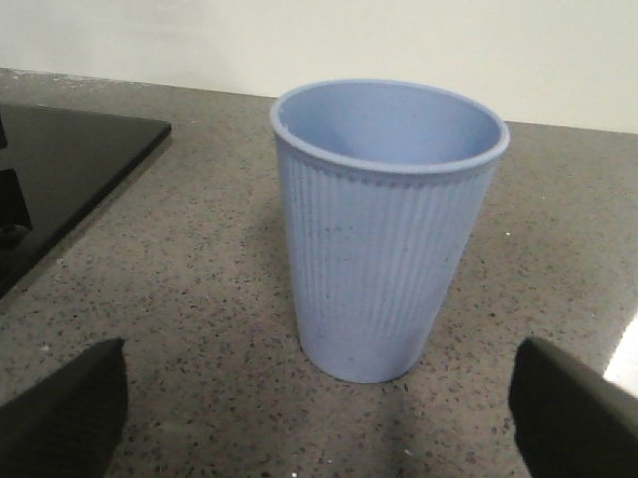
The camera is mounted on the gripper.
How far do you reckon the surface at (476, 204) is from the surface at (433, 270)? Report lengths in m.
0.03
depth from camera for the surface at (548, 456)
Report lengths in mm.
91
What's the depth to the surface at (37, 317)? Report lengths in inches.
10
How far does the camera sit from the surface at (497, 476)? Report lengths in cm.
19
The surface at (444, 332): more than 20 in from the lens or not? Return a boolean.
False
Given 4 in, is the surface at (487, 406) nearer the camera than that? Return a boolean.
False
